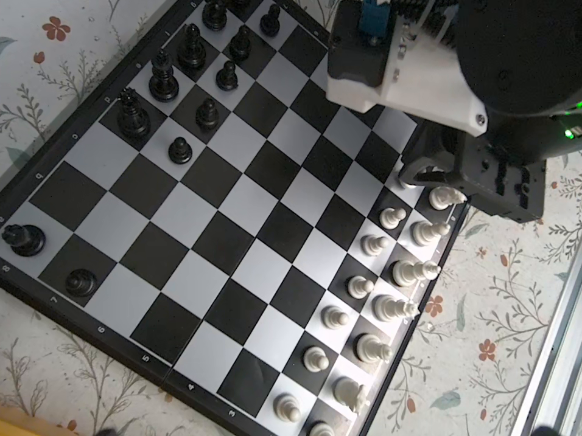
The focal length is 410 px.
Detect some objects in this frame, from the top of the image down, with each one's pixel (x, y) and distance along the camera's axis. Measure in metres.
1. black chess piece: [238, 47], 0.312 m
2. black chess piece: [191, 55], 0.300 m
3. black chess piece: [226, 79], 0.303 m
4. black chess piece: [164, 86], 0.285 m
5. black chess piece: [207, 115], 0.294 m
6. black chess piece: [133, 120], 0.276 m
7. black chess piece: [179, 151], 0.284 m
8. white chess piece: [423, 233], 0.336 m
9. black chess piece: [27, 241], 0.242 m
10. white chess piece: [368, 348], 0.302 m
11. white chess piece: [315, 359], 0.291 m
12. white chess piece: [353, 394], 0.289 m
13. white chess piece: [286, 407], 0.281 m

